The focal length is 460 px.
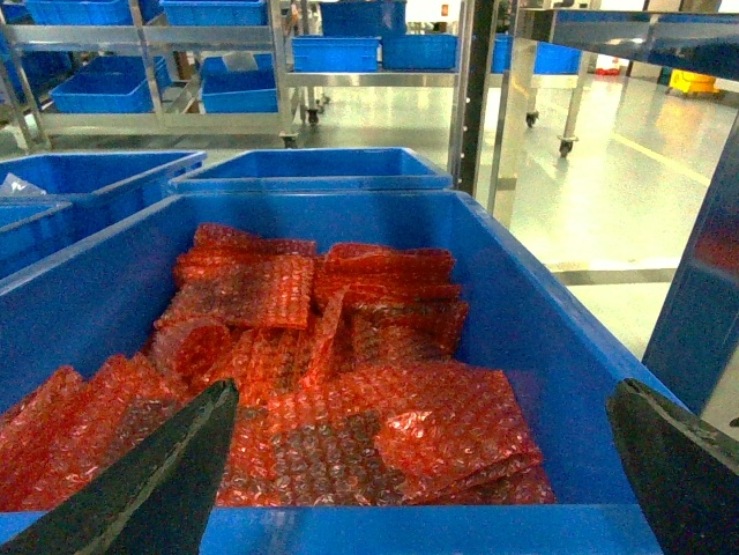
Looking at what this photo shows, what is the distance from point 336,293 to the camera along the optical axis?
0.440m

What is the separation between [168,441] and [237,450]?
20.2 centimetres

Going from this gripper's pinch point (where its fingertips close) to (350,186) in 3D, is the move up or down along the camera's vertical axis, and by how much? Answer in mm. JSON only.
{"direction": "up", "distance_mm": 145}

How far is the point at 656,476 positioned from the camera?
0.282 feet

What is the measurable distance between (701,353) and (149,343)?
1.408 feet

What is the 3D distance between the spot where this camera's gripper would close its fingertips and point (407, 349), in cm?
31.4

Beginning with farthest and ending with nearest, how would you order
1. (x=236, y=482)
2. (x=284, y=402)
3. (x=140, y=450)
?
(x=284, y=402), (x=236, y=482), (x=140, y=450)

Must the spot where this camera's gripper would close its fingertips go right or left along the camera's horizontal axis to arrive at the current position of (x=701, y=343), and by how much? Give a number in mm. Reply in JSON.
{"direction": "right", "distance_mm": 162}

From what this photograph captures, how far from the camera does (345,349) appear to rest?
0.377m

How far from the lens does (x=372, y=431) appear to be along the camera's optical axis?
10.38 inches

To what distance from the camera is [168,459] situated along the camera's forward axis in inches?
2.88

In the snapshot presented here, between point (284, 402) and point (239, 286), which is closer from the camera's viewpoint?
point (284, 402)

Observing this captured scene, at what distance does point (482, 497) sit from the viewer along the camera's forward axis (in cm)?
23.1

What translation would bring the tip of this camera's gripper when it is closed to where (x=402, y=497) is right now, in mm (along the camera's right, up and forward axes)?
(3, -80, 124)

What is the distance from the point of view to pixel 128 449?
0.242m

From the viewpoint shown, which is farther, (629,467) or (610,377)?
(610,377)

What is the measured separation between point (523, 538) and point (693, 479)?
5.8 centimetres

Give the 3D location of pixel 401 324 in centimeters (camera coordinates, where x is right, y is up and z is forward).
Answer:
(2.4, -3.7, 45.7)

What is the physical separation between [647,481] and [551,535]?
46 millimetres

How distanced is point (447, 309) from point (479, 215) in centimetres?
9.8

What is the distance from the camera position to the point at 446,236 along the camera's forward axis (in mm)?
558

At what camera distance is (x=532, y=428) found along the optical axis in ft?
0.900

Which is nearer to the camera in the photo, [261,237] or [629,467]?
[629,467]

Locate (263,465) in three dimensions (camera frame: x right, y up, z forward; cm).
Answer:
(-6.2, -9.9, 25.5)

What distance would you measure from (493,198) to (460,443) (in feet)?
2.151

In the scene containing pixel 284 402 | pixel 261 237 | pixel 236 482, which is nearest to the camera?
pixel 236 482

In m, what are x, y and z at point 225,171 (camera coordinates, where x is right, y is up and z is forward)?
(-0.249, 0.190, 0.764)
